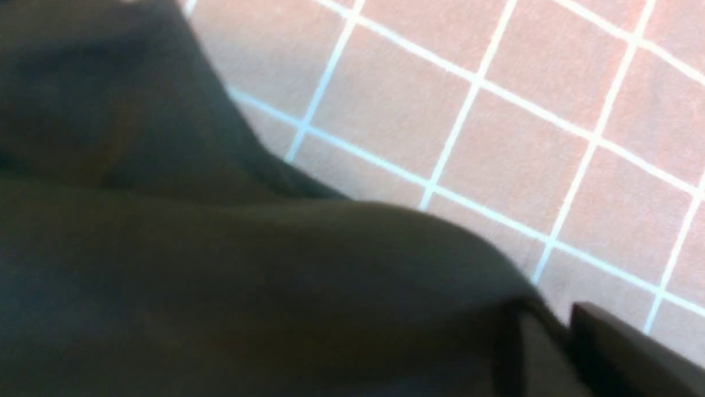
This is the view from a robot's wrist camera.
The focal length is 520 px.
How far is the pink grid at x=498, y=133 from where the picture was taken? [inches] 7.1 in.
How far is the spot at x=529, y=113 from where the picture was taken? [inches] 7.2 in.
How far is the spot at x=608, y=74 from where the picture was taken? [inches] 7.4 in.
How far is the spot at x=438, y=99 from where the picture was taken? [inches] 7.0 in.
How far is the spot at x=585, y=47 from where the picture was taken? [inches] 7.3 in.
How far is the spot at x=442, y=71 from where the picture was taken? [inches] 7.0 in.
